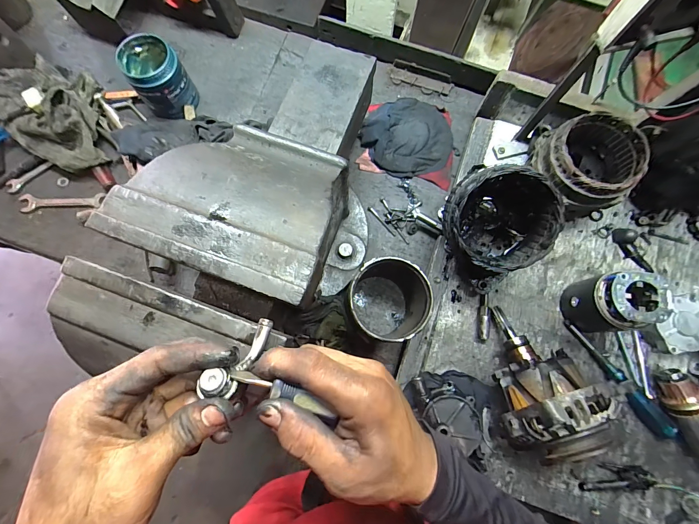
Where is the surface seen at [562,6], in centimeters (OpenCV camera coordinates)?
(89.0, -106.9, 131.7)

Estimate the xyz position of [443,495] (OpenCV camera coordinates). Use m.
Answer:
(0.062, 0.155, 0.209)

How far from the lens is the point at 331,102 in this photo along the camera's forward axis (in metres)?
0.438

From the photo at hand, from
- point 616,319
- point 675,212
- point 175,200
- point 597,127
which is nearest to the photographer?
point 175,200

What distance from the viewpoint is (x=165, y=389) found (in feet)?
0.727

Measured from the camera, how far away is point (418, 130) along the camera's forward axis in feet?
1.962

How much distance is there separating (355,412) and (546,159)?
1.465ft

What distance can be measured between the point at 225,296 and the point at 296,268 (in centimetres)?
15.8

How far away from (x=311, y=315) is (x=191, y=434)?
252 millimetres

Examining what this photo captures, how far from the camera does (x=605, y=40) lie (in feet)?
1.011

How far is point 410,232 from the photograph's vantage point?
1.818 feet

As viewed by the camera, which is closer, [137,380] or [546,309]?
[137,380]

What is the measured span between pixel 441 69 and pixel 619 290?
1.562ft

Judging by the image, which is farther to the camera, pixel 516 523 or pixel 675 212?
pixel 675 212

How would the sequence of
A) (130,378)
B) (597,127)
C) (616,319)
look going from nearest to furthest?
(130,378) < (616,319) < (597,127)

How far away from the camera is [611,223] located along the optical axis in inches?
20.66

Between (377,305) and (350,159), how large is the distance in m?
0.273

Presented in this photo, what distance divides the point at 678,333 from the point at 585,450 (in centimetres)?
26.5

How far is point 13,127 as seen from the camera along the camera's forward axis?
539 millimetres

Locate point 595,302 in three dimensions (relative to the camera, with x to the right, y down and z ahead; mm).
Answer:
(328, 54, 419)

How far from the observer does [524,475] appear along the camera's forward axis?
1.480ft

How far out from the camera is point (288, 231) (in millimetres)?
280

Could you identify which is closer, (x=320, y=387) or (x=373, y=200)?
(x=320, y=387)
